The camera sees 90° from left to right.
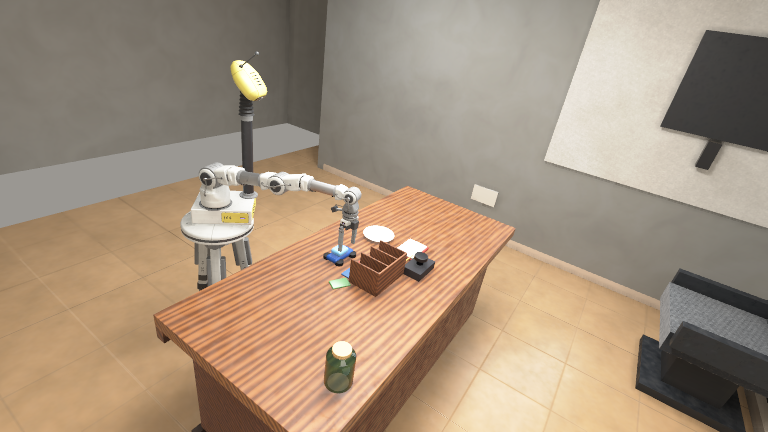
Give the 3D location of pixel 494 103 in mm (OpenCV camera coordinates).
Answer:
(1008, -1026, 3522)

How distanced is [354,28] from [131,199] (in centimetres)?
281.3

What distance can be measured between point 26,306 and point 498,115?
148.33 inches

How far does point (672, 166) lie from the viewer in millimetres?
2915

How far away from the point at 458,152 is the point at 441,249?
1.93m

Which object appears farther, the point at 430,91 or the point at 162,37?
the point at 162,37

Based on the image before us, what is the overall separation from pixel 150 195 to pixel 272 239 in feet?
4.69

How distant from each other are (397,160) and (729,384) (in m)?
3.21

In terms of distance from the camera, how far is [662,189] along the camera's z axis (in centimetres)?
299.7

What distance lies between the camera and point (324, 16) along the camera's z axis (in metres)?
5.50

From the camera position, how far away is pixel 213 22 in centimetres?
492.8

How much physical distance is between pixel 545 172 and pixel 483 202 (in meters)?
0.66

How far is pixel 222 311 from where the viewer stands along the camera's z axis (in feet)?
5.05

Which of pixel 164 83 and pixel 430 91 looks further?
pixel 164 83

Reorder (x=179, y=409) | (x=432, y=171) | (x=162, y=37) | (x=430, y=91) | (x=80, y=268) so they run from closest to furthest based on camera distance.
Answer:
(x=179, y=409)
(x=80, y=268)
(x=430, y=91)
(x=432, y=171)
(x=162, y=37)

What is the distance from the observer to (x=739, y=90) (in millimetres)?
2550

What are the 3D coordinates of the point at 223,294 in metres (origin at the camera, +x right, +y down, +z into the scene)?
(-0.675, 0.330, 1.625)

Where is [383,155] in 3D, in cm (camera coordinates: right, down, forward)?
(-0.6, -68.9, 440.1)

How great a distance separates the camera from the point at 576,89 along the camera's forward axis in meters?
3.11

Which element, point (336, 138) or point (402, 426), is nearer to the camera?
point (402, 426)

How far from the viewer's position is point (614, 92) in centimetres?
297.0

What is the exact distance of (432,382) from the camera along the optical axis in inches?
91.56

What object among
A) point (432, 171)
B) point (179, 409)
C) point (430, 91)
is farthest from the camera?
point (432, 171)
